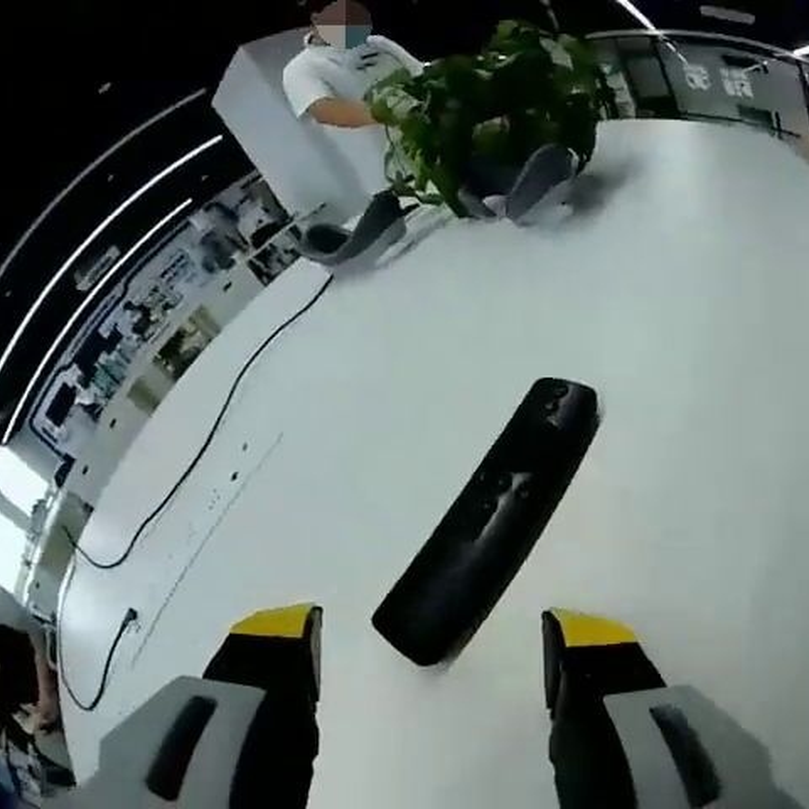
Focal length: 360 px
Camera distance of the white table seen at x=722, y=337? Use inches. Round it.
about 6in
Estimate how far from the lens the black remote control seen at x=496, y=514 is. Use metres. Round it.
about 0.15m
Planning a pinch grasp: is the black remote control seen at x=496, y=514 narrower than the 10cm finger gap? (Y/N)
Y
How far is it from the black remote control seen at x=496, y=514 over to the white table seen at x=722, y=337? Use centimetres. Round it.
about 18cm
